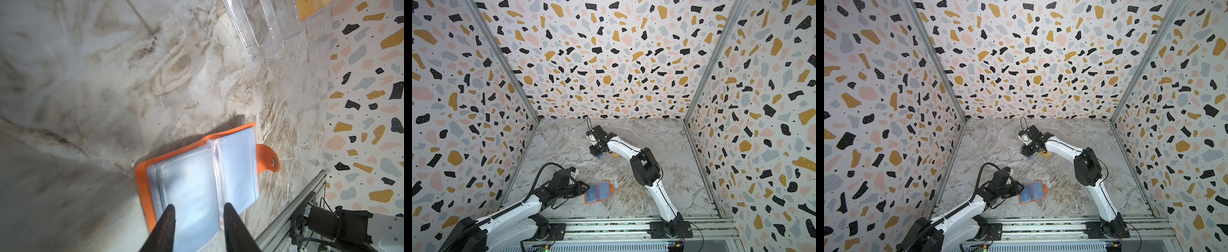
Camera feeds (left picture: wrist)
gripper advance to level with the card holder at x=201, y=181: 3.3 cm.
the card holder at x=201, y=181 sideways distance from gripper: Right by 0.3 cm.
